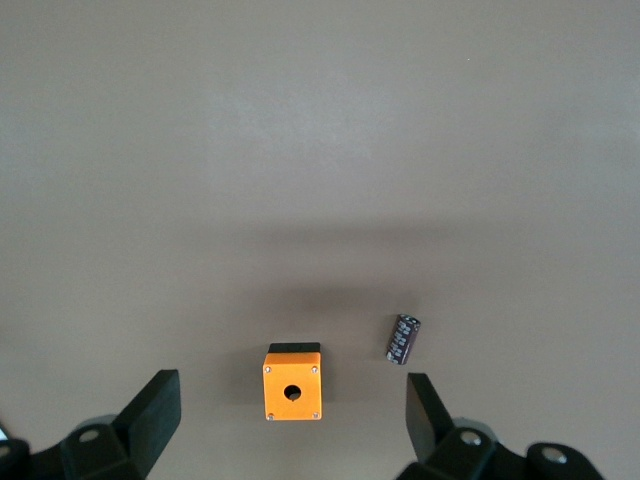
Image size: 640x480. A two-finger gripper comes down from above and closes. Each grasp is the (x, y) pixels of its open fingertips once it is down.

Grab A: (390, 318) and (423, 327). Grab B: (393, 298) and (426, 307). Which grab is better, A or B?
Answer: A

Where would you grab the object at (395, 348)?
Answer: [[384, 332], [417, 342]]

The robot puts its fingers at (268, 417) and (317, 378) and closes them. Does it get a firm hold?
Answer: No

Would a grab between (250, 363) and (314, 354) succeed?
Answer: No

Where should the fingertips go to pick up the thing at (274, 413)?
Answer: [[261, 380], [328, 379]]

